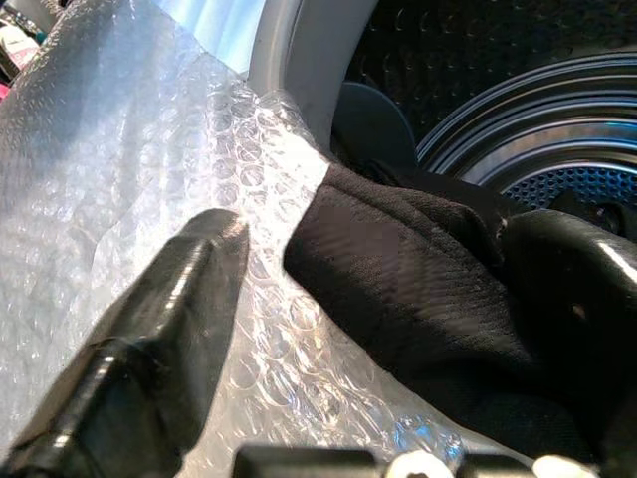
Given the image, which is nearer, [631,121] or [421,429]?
[421,429]

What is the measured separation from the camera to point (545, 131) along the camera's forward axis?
1.907 feet

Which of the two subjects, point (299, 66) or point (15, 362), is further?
point (299, 66)

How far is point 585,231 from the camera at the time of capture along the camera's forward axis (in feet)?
0.25

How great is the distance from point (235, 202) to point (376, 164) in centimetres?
16.3

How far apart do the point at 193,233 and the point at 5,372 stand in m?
0.10

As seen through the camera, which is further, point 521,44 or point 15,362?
point 521,44

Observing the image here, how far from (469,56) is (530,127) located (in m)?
0.16

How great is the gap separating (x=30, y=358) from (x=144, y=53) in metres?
0.14

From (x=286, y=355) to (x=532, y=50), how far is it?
57.2cm

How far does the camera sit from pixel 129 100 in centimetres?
17.7

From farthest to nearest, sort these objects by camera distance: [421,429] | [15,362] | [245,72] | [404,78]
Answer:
[404,78] → [245,72] → [15,362] → [421,429]

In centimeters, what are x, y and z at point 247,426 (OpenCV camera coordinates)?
(-1.7, 4.8, 9.8)

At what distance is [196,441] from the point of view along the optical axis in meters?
0.07

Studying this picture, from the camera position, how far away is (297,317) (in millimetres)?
107

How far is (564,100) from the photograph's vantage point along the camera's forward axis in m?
0.56

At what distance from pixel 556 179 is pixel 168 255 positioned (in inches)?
26.02

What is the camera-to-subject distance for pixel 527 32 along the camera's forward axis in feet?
1.62

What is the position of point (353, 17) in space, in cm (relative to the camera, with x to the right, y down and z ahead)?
(2.1, -12.9, 24.0)

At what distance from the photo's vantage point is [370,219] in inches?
3.97

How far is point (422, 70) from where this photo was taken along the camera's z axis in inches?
19.56

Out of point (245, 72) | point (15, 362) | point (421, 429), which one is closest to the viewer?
point (421, 429)

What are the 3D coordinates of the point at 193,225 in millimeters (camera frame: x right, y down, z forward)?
(-26, -1, 84)
